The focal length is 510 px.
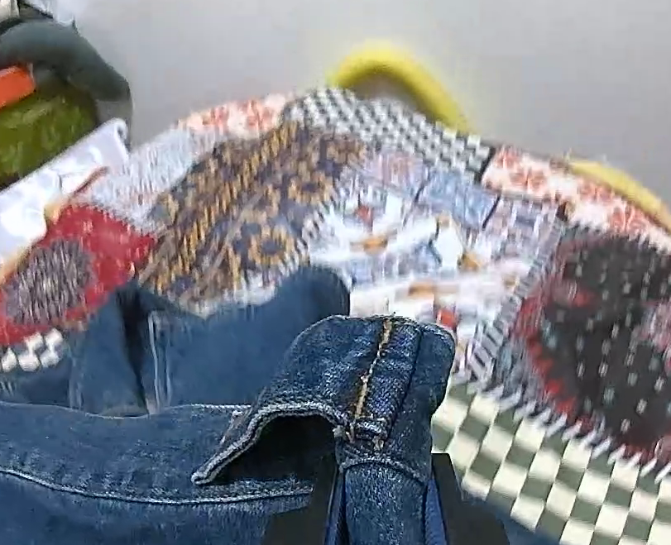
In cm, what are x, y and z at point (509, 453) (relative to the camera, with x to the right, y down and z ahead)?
(9.1, 9.4, 24.4)

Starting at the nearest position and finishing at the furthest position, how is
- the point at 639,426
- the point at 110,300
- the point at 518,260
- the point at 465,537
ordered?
the point at 465,537
the point at 639,426
the point at 110,300
the point at 518,260

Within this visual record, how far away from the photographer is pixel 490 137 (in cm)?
126.7

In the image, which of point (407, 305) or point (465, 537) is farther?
point (407, 305)

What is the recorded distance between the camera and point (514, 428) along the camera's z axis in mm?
253

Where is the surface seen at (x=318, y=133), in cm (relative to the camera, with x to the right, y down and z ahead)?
(-2.1, -15.5, 55.3)

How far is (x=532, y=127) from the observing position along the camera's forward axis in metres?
1.210

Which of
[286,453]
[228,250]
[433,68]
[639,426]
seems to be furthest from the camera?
[433,68]

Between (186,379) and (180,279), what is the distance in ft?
0.660

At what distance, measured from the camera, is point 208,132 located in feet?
2.031

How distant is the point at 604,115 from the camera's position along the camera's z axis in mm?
1112

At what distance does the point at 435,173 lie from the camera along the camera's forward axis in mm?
511

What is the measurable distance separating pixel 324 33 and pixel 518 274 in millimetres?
1110

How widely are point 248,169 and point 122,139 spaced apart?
44.4cm

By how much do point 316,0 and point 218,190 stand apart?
935mm

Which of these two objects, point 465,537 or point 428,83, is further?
point 428,83

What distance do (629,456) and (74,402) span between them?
0.325 metres

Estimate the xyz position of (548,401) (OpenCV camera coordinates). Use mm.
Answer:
(122, 72, 266)

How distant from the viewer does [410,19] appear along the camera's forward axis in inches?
45.67

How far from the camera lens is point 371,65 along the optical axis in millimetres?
1242

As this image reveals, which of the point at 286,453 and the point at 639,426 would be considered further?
the point at 639,426

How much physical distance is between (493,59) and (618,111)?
13.31 inches

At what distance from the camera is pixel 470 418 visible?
0.837ft
